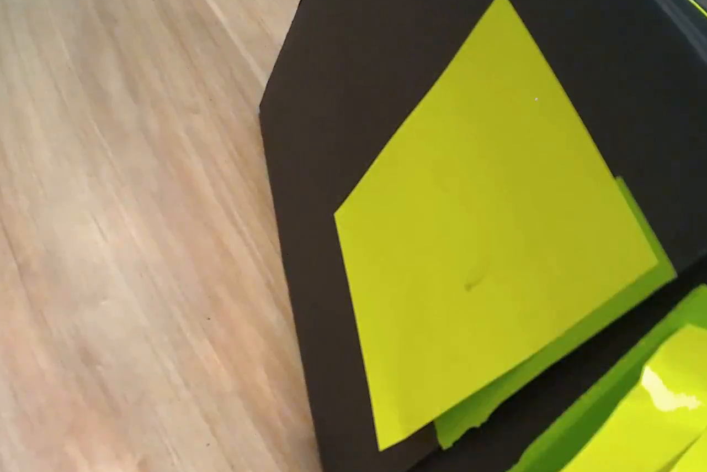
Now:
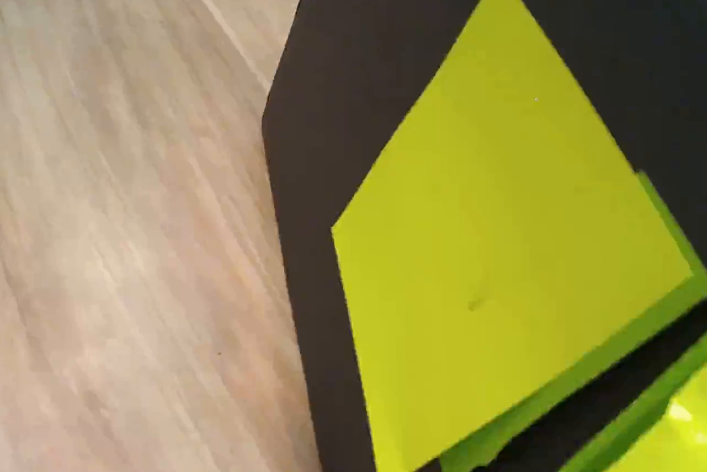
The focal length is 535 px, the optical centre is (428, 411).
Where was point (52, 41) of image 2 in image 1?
[48, 15]
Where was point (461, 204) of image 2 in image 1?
[441, 180]
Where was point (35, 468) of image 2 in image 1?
[33, 418]
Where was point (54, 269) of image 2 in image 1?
[50, 232]
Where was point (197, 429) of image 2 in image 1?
[187, 387]
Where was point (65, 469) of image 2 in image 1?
[61, 419]
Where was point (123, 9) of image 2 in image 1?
out of view
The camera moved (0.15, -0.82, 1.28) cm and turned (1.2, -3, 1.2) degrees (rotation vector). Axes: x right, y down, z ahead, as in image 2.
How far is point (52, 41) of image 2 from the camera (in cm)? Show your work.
Match in image 1: (48, 15)
Lens distortion: too large to triangulate
Depth: about 20.5 cm
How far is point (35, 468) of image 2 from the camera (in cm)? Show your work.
Match in image 1: (33, 418)
Lens distortion: too large to triangulate
Depth: about 13.3 cm
